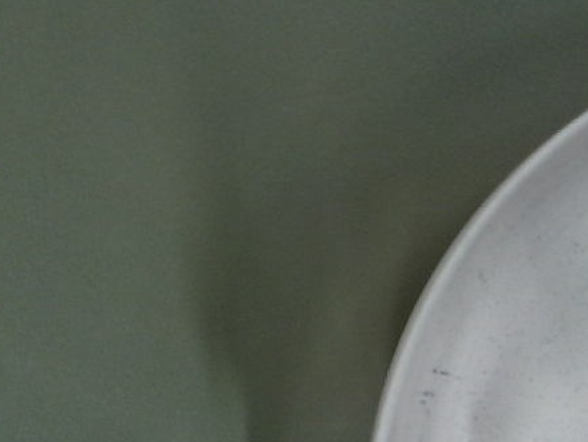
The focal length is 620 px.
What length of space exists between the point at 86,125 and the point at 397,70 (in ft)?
0.263

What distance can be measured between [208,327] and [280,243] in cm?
2.9

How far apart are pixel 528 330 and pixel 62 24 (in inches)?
5.54

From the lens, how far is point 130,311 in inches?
6.31

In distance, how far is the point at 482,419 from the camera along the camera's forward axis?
0.165m

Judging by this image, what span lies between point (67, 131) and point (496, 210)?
0.357 feet

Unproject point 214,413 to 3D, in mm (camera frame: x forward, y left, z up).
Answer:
(168, 21, -52)

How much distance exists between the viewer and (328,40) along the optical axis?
0.160m

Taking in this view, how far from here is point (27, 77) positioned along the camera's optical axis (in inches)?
5.83

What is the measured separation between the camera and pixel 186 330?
0.164 m

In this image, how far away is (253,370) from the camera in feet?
0.552

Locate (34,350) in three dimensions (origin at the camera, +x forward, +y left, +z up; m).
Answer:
(0.157, 0.065, -0.032)

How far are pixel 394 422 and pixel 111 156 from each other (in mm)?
100

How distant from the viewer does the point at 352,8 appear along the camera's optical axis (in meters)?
0.160

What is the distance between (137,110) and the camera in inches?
6.06

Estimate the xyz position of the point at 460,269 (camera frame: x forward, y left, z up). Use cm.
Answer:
(16.1, -4.3, -1.3)

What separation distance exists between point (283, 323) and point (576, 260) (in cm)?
8.1

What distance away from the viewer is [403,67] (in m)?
0.165
